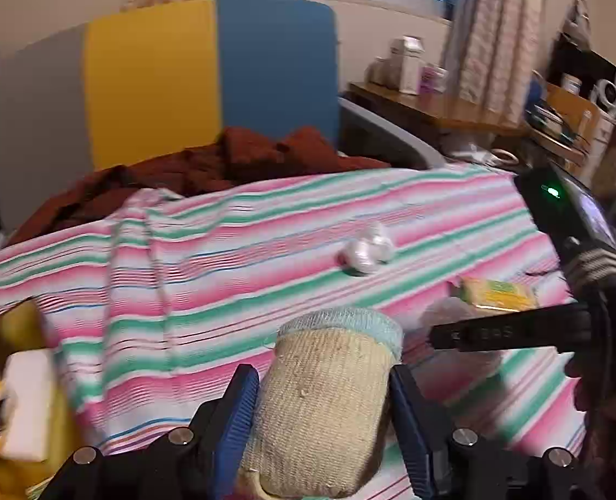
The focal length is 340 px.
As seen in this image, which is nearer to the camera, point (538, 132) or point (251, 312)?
point (251, 312)

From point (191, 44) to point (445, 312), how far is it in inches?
34.98

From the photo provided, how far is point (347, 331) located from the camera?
0.11m

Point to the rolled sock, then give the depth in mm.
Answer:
(327, 404), 94 mm

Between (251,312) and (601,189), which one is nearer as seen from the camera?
(251,312)

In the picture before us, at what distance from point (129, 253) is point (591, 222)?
0.40 metres

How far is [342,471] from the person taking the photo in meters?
0.08

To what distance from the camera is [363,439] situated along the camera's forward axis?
0.290 feet

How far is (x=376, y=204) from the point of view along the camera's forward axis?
0.46 m

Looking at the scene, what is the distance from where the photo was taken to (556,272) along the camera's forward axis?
375mm

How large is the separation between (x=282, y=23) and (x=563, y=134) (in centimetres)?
142.7

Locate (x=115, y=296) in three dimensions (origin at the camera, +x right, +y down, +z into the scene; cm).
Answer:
(-18.2, 4.0, 27.9)

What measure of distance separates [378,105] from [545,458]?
118.5cm

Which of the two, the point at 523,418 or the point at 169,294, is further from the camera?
the point at 169,294

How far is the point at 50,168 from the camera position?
2.350 feet

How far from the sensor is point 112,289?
286 mm

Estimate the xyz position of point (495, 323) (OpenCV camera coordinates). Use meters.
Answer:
(0.104, 0.039, 0.163)

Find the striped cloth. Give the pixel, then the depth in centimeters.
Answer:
(231, 249), 36.1 centimeters

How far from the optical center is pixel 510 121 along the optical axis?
1.12 m
